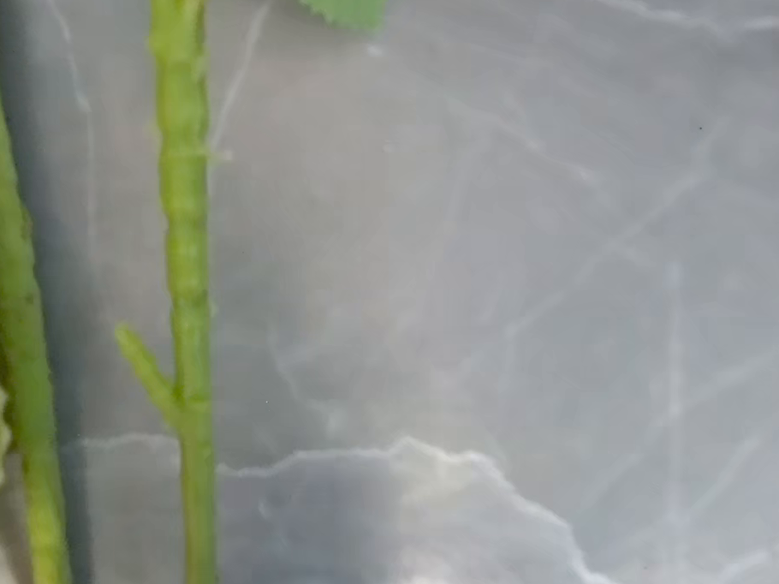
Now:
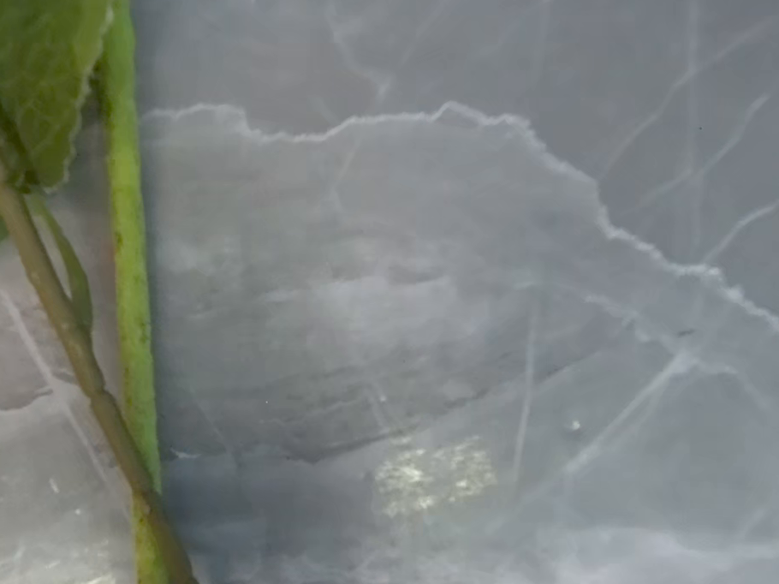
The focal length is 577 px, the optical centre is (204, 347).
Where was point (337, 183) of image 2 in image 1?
[285, 520]
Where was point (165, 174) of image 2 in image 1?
[96, 506]
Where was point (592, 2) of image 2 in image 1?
[563, 334]
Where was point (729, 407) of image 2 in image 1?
out of view
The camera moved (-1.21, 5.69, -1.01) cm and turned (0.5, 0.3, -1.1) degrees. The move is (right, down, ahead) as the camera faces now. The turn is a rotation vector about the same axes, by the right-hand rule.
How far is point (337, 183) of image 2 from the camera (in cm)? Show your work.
Same point in image 1: (285, 520)
Lens distortion: small, but non-square pixels can throw off triangulation
Depth by eye ≈ 10.7 cm
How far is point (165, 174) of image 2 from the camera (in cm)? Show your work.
Same point in image 1: (96, 506)
Lens distortion: small, but non-square pixels can throw off triangulation
Depth by eye ≈ 10.9 cm
